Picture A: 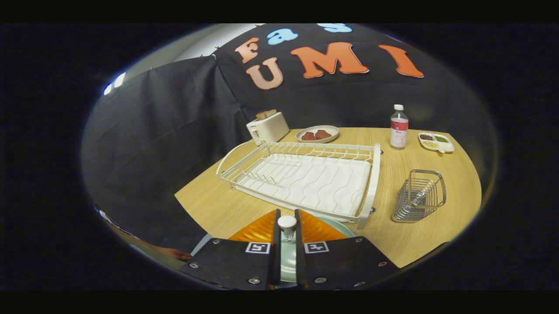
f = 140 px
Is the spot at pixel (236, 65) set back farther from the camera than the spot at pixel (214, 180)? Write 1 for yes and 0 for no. 1
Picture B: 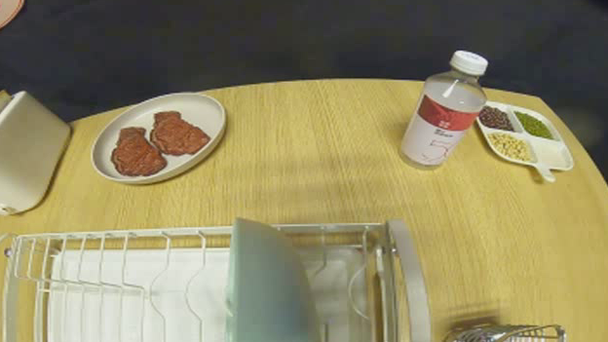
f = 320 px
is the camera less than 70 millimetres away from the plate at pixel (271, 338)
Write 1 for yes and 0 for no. 0
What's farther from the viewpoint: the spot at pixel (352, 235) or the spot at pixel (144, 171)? spot at pixel (144, 171)
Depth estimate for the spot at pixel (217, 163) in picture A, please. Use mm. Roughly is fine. 807
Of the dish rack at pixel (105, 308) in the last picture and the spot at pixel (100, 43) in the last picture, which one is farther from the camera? spot at pixel (100, 43) in the last picture
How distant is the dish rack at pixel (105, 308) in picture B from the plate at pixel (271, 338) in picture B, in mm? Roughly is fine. 319
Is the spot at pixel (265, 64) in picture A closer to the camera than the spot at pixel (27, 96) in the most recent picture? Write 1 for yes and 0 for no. 0
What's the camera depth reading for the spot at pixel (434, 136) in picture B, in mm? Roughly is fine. 308
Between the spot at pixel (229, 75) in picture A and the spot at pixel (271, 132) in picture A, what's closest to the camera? spot at pixel (271, 132) in picture A
